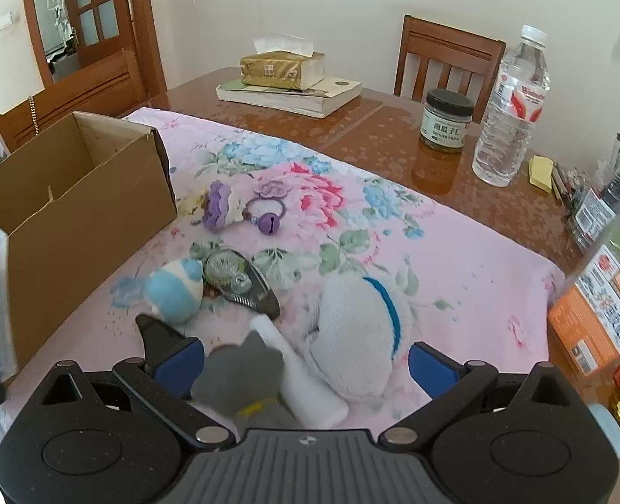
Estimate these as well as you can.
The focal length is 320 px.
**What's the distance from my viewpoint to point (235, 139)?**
approximately 17.0 in

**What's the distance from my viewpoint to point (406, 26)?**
approximately 36.5 in

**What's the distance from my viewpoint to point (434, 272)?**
approximately 10.6 in

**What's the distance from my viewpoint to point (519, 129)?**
approximately 11.8 in

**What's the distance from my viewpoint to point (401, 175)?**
approximately 14.7 in

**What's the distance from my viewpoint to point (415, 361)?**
approximately 5.0 in

